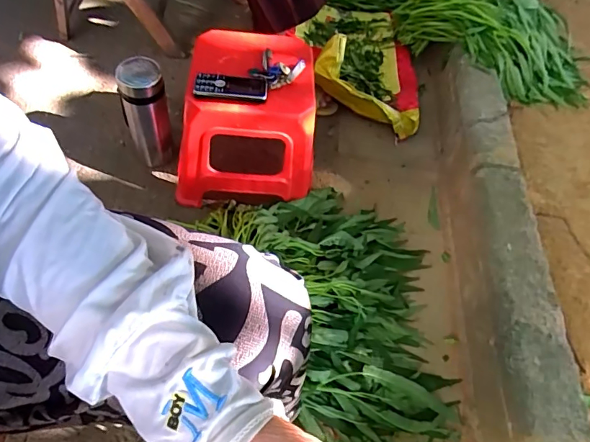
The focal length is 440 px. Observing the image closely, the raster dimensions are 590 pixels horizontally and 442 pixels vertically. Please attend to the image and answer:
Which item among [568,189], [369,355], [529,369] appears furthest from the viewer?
[568,189]

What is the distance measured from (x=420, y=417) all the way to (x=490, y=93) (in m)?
0.694

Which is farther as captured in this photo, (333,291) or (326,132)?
(326,132)

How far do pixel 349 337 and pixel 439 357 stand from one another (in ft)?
0.560

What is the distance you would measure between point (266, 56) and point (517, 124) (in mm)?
618

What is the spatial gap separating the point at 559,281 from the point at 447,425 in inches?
13.06

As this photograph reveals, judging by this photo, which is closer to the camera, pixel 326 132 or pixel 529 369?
pixel 529 369

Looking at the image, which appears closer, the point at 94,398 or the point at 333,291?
the point at 94,398

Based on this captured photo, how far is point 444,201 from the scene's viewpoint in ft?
3.206

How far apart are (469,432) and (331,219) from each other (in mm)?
430

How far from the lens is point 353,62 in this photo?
48.02 inches

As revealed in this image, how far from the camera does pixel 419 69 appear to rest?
120.4cm

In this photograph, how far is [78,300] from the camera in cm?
25.3

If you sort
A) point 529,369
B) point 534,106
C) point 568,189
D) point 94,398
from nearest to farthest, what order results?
point 94,398, point 529,369, point 568,189, point 534,106

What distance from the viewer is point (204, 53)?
0.785 metres

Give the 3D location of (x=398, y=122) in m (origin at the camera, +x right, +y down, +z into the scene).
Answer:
(0.234, -0.225, 1.023)

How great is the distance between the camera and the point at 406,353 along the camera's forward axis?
783 mm

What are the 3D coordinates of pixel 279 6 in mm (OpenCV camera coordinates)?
(-33, -447, 912)

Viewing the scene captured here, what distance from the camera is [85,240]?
0.861 feet

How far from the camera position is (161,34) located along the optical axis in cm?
104.5

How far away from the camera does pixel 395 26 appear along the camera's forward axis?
47.96 inches

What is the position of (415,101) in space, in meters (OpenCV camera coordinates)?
(0.290, -0.292, 1.093)

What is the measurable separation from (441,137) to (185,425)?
0.910 m
